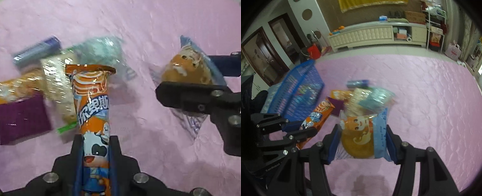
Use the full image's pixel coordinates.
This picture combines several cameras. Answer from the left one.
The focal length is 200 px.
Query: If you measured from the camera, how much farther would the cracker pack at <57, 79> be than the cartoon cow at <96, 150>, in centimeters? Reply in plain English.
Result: Roughly 15.6 cm farther from the camera.
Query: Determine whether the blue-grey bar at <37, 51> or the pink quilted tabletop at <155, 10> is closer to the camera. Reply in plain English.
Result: Pretty sure it's the blue-grey bar.
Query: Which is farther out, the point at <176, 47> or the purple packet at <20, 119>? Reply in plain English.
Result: I think the point at <176, 47>.
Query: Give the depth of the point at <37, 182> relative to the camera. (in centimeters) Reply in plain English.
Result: Roughly 6.6 cm.
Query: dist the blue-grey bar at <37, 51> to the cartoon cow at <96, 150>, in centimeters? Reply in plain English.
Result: I'd say 21.8 cm.
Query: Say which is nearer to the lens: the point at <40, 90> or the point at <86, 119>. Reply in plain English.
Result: The point at <86, 119>.
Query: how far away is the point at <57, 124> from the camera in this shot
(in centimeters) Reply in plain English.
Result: It's roughly 23.4 cm from the lens.
